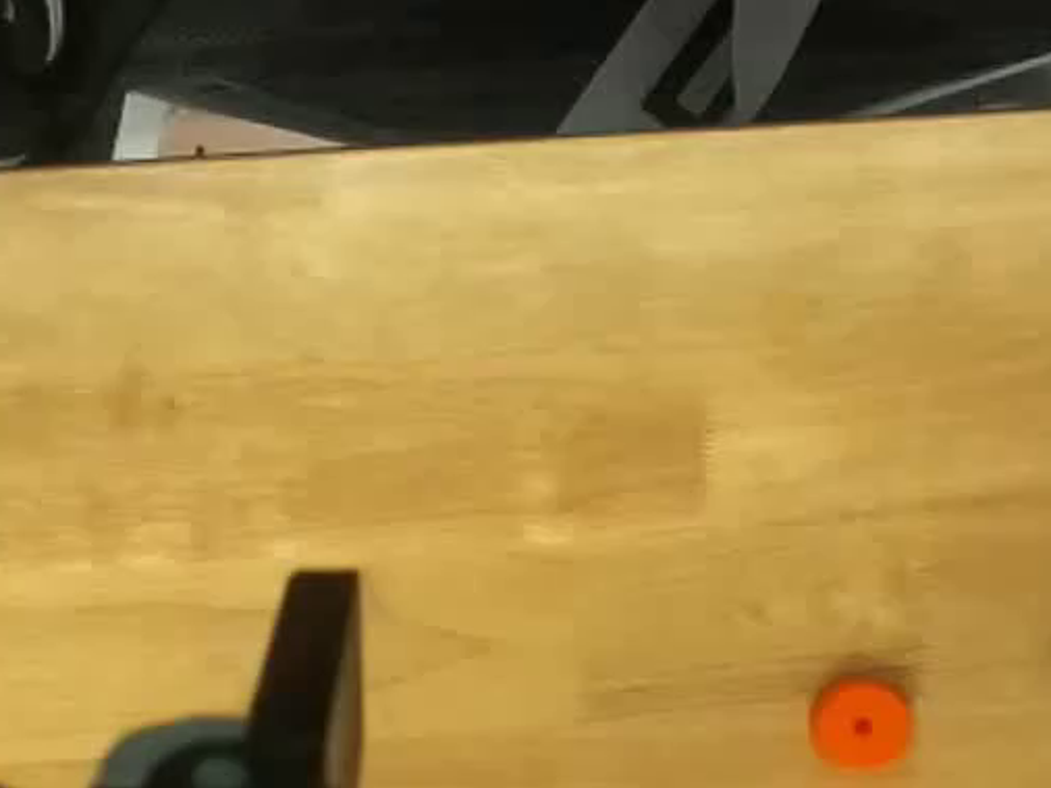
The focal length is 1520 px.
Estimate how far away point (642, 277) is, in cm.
54.9
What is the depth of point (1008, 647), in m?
0.586
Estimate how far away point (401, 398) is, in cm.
55.9
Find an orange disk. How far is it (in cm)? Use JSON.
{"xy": [865, 720], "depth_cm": 58.5}
